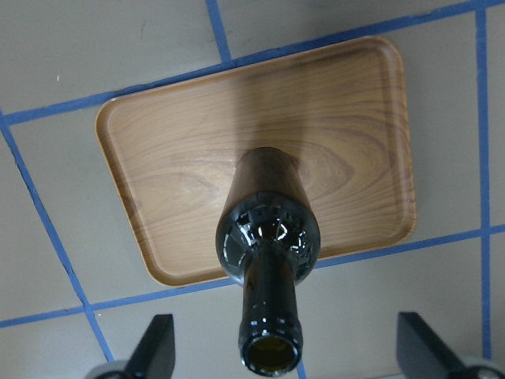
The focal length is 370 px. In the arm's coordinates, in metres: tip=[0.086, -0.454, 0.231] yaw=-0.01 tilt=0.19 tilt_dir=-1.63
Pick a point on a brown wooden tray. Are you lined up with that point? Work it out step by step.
Brown wooden tray: at (327, 104)
Spot straight below the gripper: (282, 322)
Gap right in the picture ≈ 0.059 m
Gap up in the picture ≈ 0.075 m
Picture right, in the arm's axes = (cos(yaw), sin(yaw)) = (cos(-0.01), sin(-0.01)) = (1.000, -0.010)
Picture up, in the arm's axes = (-sin(yaw), cos(yaw)) = (0.010, 1.000)
Move = gap right · picture right + gap up · picture up = 0.059 · (1.000, -0.010) + 0.075 · (0.010, 1.000) = (0.060, 0.074) m
Target = tip + move = (0.086, -0.454) + (0.060, 0.074) = (0.146, -0.380) m
Length of the move = √(0.060² + 0.074²) = 0.095 m
Lined up (within 0.02 m)? 0.095 ≥ 0.02, so no
